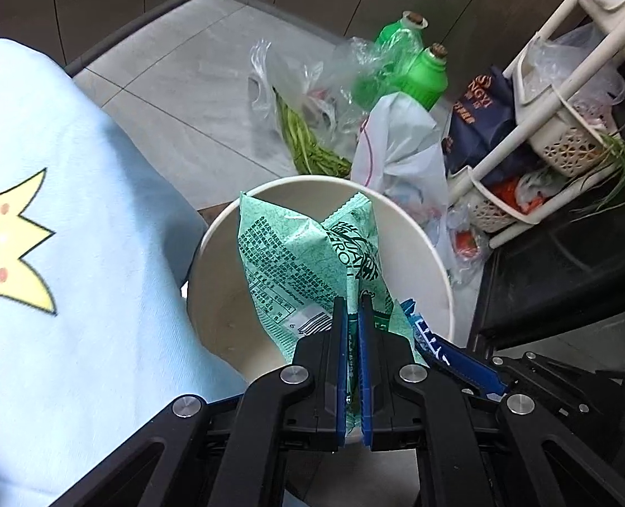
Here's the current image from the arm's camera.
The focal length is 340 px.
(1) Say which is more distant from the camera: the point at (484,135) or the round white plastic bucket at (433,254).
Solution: The point at (484,135) is deeper.
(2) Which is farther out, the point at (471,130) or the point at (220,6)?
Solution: The point at (220,6) is further.
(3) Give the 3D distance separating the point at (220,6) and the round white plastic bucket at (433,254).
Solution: Approximately 1.291 metres.
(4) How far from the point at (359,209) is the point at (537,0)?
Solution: I get 1.024 metres.
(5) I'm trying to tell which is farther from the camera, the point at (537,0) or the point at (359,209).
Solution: Farther: the point at (537,0)
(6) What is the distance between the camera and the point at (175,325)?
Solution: 0.113 metres from the camera.
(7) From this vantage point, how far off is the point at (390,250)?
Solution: Maybe 0.305 metres.
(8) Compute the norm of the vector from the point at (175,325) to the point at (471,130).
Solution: Around 0.790 metres.
